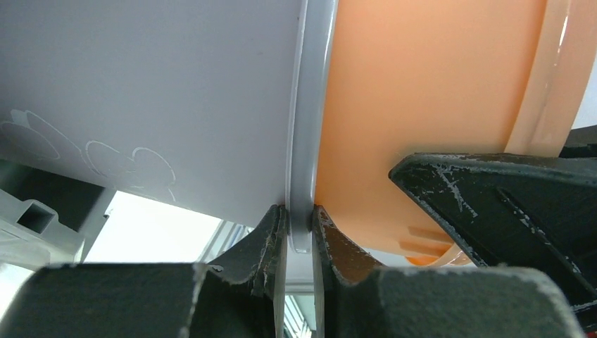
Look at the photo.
1. Is the pale grey bucket @ [141, 98] farther from the camera than the spot at [279, 65], or is it the other way around?
The pale grey bucket @ [141, 98].
2. Is the spot at [507, 210] farther from the camera than the spot at [201, 174], or is it the other way around?
The spot at [201, 174].
3. Is the spot at [234, 212] farther from the camera than the spot at [179, 20], or is it the other way around?
The spot at [234, 212].
4. I'd like to know the distance between the spot at [256, 91] and the pale grey bucket @ [141, 98]. No need to be exact.
~6 cm.
